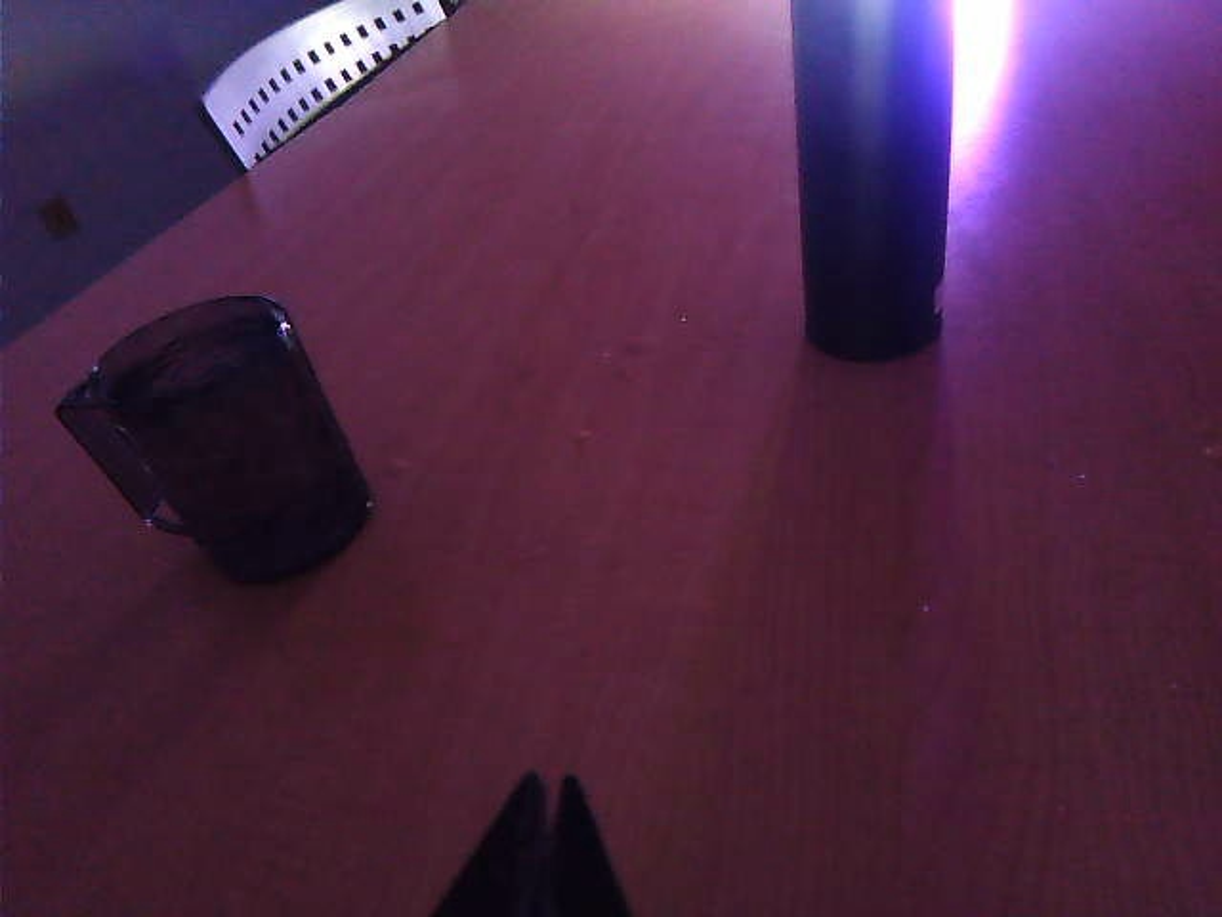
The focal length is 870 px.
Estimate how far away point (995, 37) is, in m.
0.725
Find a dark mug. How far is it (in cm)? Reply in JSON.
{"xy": [231, 440], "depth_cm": 33.9}
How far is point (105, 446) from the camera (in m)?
0.354
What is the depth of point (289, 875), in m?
0.275
